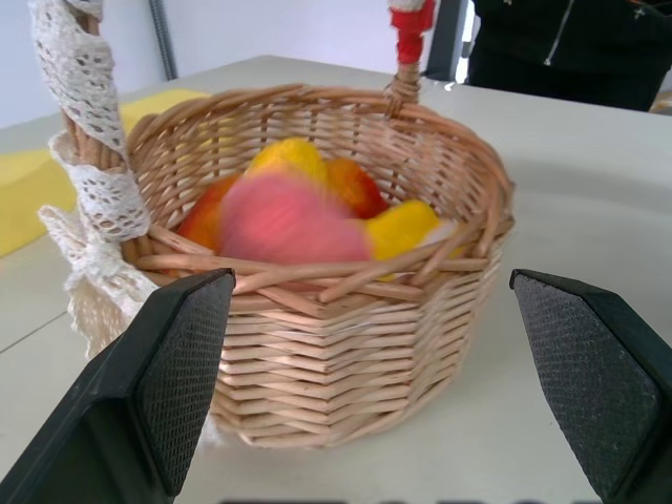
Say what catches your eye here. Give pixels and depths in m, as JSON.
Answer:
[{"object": "basket", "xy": [347, 368], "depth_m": 0.157}]

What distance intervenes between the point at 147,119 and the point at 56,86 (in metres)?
0.11

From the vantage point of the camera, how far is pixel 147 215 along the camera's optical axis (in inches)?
5.70

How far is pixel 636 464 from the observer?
0.203ft

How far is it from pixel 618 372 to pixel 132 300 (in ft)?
0.44

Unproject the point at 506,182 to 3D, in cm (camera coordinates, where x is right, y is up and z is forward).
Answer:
(8.3, 3.5, 20.1)

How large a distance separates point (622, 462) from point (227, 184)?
244 millimetres

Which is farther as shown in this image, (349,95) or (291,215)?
(349,95)

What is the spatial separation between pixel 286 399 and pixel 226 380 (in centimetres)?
2.4

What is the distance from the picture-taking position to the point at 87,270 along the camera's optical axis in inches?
5.35

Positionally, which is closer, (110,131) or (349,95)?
(110,131)

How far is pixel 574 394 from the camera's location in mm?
78

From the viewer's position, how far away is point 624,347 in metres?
0.07

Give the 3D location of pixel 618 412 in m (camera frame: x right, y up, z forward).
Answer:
(0.045, -0.026, 0.066)

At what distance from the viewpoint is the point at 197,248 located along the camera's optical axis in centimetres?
14.3

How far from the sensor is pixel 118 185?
132 mm

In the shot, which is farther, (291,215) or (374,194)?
(374,194)

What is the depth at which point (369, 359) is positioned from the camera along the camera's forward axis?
0.16 m
